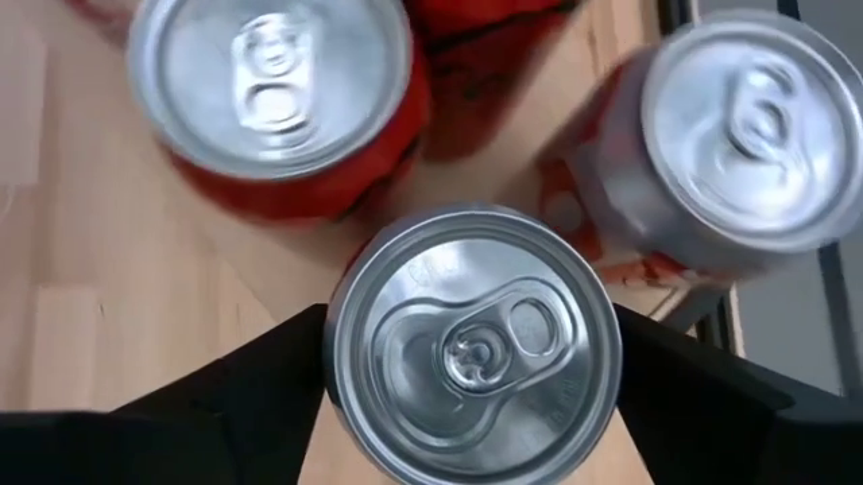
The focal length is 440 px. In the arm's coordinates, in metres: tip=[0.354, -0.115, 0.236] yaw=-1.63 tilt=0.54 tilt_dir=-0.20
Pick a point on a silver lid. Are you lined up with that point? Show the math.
Silver lid: at (753, 89)
Going straight down, the gripper lands at: (472, 319)
Error right in the image ≈ 0.060 m
Error up in the image ≈ 0.051 m
Image right, in the arm's axes = (cos(yaw), sin(yaw)) = (cos(-1.63), sin(-1.63)) = (-0.059, -0.998)
Image up, in the arm's axes = (-sin(yaw), cos(yaw)) = (0.998, -0.059)
Move = error right * image right + error up * image up = 0.060 * (-0.059, -0.998) + 0.051 * (0.998, -0.059) = (0.047, -0.063) m
Target = tip + move = (0.354, -0.115) + (0.047, -0.063) = (0.401, -0.178) m
Distance to move = sqrt(0.047^2 + (-0.063)^2) = 0.079 m
Lined up (within 0.02 m)? 0.079 >= 0.02, so no
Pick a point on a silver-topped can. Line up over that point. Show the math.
Silver-topped can: at (711, 146)
Going straight down, the gripper lands at: (472, 319)
Error right in the image ≈ 0.049 m
Error up in the image ≈ 0.037 m
Image right, in the arm's axes = (cos(yaw), sin(yaw)) = (cos(-1.63), sin(-1.63)) = (-0.059, -0.998)
Image up, in the arm's axes = (-sin(yaw), cos(yaw)) = (0.998, -0.059)
Move = error right * image right + error up * image up = 0.049 * (-0.059, -0.998) + 0.037 * (0.998, -0.059) = (0.034, -0.051) m
Target = tip + move = (0.354, -0.115) + (0.034, -0.051) = (0.388, -0.166) m
Distance to move = sqrt(0.034^2 + (-0.051)^2) = 0.061 m
Lined up to begin with (within 0.02 m)? 0.061 >= 0.02, so no
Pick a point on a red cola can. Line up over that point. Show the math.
Red cola can: at (483, 35)
Going straight down, the gripper lands at: (472, 319)
Error right in the image ≈ 0.003 m
Error up in the image ≈ 0.073 m
Image right, in the arm's axes = (cos(yaw), sin(yaw)) = (cos(-1.63), sin(-1.63)) = (-0.059, -0.998)
Image up, in the arm's axes = (-sin(yaw), cos(yaw)) = (0.998, -0.059)
Move = error right * image right + error up * image up = 0.003 * (-0.059, -0.998) + 0.073 * (0.998, -0.059) = (0.073, -0.007) m
Target = tip + move = (0.354, -0.115) + (0.073, -0.007) = (0.427, -0.122) m
Distance to move = sqrt(0.073^2 + (-0.007)^2) = 0.073 m
Lined up to begin with (within 0.02 m)? 0.073 >= 0.02, so no
